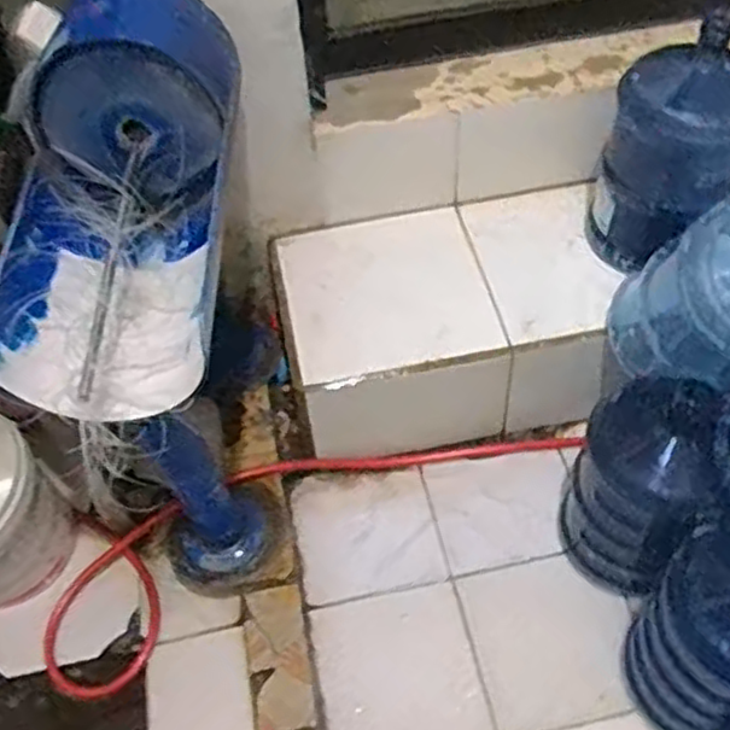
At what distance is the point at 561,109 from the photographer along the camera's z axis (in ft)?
5.437

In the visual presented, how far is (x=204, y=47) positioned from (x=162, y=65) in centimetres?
7.6

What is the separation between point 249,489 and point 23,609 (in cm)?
48.5

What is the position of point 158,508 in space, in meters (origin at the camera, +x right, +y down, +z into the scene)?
(-0.421, 0.293, 1.646)

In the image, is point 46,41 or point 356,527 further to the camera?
point 356,527

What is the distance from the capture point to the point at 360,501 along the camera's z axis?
1664 mm

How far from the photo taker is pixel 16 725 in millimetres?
1471

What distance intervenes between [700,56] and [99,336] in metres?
1.090

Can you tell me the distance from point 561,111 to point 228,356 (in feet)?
2.921

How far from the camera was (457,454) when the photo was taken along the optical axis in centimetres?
169.2

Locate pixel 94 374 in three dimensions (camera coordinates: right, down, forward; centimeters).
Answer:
(-34.7, 1.2, 103.5)

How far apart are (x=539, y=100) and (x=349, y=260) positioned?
1.678 feet

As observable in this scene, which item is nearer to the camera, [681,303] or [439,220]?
[681,303]

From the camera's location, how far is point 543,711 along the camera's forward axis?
142.4 centimetres

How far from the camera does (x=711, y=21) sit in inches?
52.99

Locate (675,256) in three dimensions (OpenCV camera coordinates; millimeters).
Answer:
(513, -180, 1338)

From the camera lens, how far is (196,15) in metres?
1.241

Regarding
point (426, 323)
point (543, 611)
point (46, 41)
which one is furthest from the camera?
point (426, 323)

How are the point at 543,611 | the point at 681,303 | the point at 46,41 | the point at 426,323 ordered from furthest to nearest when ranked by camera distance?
the point at 426,323 → the point at 543,611 → the point at 681,303 → the point at 46,41

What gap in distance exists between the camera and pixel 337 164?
1.659m

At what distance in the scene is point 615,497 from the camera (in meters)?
1.421

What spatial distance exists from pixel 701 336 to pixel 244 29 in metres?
0.938
